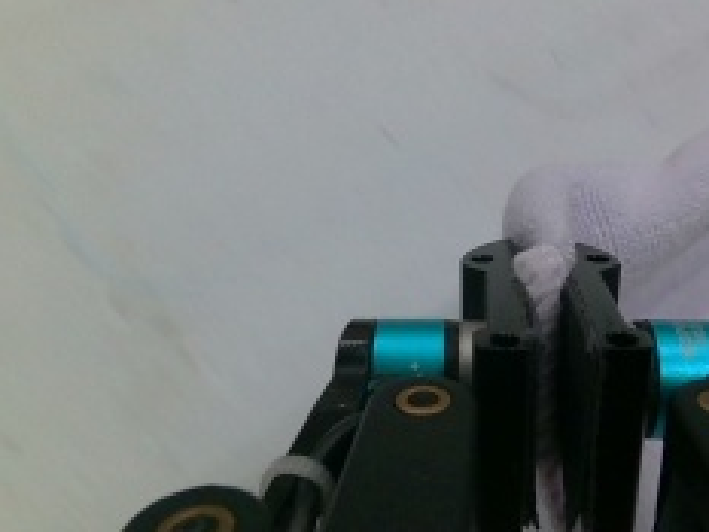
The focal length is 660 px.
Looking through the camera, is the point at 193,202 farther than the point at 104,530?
Yes

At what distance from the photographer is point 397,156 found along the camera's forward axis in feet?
0.70

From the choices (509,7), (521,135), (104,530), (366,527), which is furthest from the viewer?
(509,7)

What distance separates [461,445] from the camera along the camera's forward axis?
0.06 m

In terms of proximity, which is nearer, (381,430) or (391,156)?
(381,430)

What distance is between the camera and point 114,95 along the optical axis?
24.4 centimetres

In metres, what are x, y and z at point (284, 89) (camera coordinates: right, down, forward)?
(-0.023, -0.061, 0.236)

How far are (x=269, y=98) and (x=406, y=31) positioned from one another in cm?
5.7

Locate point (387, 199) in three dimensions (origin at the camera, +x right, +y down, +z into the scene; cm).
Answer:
(1.1, -2.1, 20.6)

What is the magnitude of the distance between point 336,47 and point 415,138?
54 mm

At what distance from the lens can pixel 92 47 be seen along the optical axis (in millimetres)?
259

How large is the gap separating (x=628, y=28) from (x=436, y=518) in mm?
231

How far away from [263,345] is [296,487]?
125 mm

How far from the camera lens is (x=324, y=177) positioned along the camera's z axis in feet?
0.70

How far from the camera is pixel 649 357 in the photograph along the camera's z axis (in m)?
0.07

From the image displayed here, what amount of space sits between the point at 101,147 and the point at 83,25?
6.4cm

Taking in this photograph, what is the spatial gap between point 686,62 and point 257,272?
166 millimetres

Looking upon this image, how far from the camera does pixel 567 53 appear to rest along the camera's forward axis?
0.23 meters

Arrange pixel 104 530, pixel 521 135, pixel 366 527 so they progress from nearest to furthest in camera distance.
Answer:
pixel 366 527
pixel 104 530
pixel 521 135

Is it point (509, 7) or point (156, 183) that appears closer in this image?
point (156, 183)

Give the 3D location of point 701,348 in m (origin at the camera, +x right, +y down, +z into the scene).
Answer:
(0.043, 0.010, 0.076)

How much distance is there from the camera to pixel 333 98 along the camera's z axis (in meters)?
0.23

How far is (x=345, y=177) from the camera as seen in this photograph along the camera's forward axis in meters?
0.21
